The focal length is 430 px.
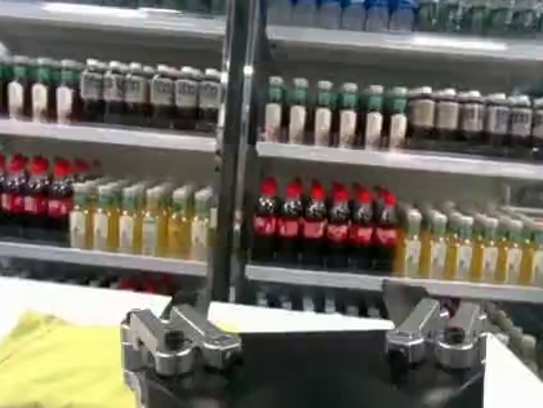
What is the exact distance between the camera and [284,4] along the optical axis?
1.265 meters

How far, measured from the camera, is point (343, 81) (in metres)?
1.456

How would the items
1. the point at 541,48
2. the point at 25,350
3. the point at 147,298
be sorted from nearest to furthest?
1. the point at 25,350
2. the point at 147,298
3. the point at 541,48

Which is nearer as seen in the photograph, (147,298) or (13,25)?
(147,298)

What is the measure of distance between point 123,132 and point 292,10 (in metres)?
0.619

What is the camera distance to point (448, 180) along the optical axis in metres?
1.527

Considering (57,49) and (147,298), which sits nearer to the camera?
(147,298)

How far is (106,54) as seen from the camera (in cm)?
153.9

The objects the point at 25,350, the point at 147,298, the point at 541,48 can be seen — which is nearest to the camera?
the point at 25,350

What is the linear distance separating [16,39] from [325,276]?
4.375 ft

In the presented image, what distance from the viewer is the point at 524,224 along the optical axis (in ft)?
3.986

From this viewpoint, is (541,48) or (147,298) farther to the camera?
(541,48)

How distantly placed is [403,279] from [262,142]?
564mm

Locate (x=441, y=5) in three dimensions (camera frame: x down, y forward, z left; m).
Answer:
(-0.586, 1.239, -0.505)

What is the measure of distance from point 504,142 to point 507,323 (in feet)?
1.836

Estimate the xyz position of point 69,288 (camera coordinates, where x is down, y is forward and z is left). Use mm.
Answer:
(146, 748, 348)

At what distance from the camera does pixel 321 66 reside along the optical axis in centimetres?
144.2

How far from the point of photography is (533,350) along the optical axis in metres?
1.203

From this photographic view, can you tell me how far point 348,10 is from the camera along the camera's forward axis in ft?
4.144

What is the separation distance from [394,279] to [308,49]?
0.742 m

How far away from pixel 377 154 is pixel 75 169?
0.933 meters

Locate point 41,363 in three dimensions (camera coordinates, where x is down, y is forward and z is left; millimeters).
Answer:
(167, 456, 241)

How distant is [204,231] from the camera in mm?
1262
